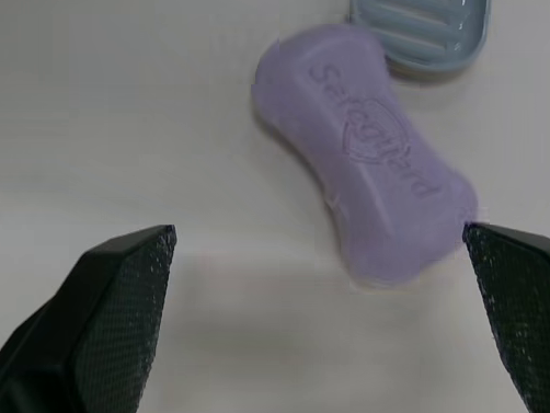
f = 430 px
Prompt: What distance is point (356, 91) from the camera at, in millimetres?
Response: 134

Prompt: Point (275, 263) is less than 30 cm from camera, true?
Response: Yes.

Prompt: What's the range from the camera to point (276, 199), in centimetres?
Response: 13.9

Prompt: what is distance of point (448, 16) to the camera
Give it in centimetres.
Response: 16.7

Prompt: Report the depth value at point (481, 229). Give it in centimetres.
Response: 9.5

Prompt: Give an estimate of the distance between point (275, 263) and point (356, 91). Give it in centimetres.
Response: 5.9

